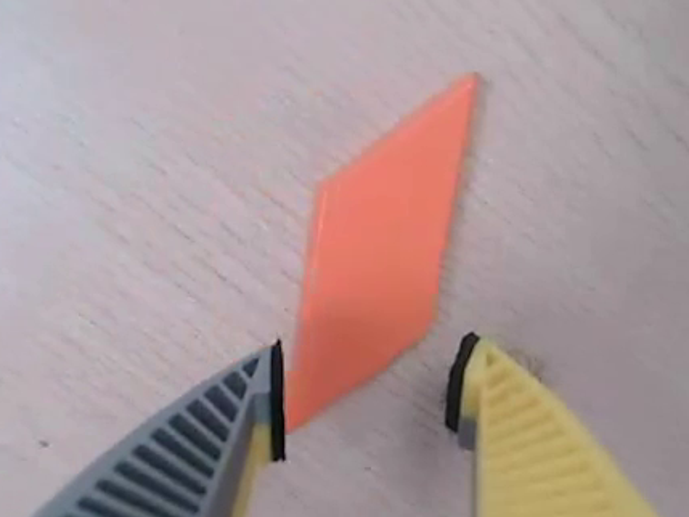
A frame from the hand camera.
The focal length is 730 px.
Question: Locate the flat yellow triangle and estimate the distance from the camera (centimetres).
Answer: I can't answer that: there isn't a flat yellow triangle in the photo.

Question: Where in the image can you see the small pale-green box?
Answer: I can't answer that: there isn't a small pale-green box in the photo.

Question: How far away from the viewer does the orange parallelogram sit? Roughly is fine.
Answer: 14 cm

